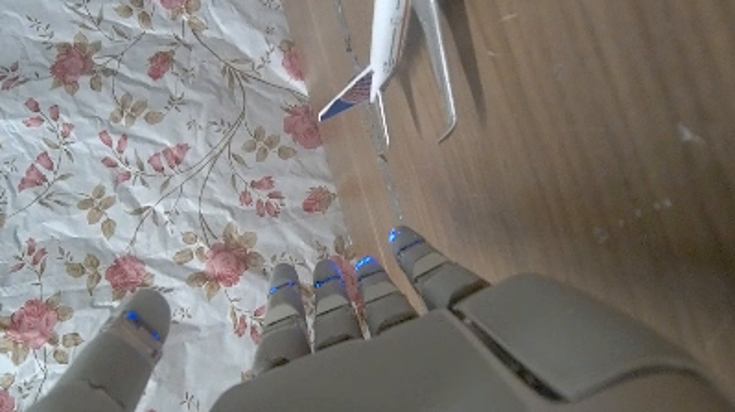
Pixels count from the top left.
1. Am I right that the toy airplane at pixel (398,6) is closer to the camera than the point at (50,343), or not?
yes
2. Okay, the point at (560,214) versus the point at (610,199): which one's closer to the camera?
point at (610,199)
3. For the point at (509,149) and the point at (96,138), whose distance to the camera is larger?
point at (96,138)
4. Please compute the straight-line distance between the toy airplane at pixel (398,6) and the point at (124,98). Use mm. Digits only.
491
